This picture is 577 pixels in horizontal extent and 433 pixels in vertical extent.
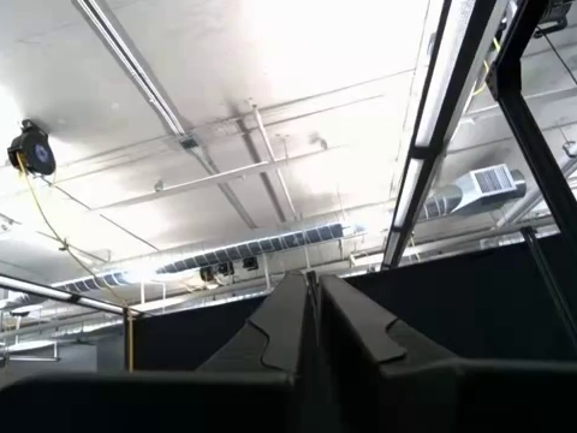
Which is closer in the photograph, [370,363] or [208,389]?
[208,389]

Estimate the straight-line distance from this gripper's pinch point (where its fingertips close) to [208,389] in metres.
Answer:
0.077

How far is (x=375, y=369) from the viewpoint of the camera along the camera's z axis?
0.059 metres

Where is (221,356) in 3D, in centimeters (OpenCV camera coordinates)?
(-1.1, 2.2, 6.0)

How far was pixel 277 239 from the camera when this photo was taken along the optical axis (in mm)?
3405

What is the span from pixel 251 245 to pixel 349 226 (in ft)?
2.857

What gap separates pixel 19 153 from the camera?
5.964 ft

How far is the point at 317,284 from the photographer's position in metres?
0.094

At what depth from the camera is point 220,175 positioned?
254.7cm

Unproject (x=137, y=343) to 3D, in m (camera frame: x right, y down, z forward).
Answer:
(-0.640, 0.537, 1.600)

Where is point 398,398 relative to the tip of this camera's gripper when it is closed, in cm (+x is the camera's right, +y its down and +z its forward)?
(1.1, 0.4, -5.8)

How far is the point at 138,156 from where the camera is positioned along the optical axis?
224.5 centimetres

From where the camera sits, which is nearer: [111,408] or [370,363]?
[111,408]

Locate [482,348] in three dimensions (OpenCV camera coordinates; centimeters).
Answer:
(56.1, 38.2, 115.2)

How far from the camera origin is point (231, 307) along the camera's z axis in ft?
5.022

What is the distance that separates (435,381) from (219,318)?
1.561 meters

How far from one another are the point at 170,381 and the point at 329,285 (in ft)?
0.204

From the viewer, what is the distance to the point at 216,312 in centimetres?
154.3

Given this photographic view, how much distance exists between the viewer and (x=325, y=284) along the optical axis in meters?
0.093

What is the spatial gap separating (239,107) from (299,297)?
6.749ft

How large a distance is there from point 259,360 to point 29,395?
32mm
